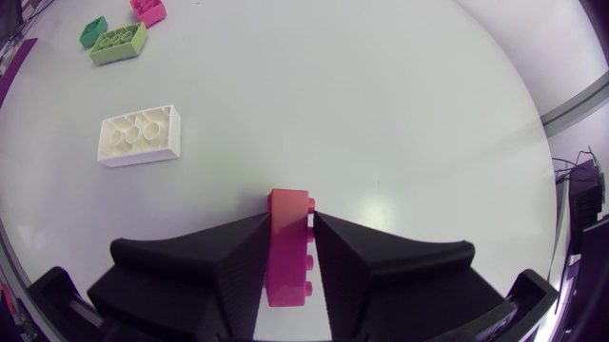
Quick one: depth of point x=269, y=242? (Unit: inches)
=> I'd estimate 4.3 inches.
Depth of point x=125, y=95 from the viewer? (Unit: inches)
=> 5.5 inches or so.
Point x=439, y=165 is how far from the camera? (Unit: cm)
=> Somewhere near 17.0 centimetres.
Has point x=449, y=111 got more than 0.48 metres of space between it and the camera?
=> no
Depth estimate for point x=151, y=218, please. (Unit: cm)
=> Looks like 12.0 centimetres.
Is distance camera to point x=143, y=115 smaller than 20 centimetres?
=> yes
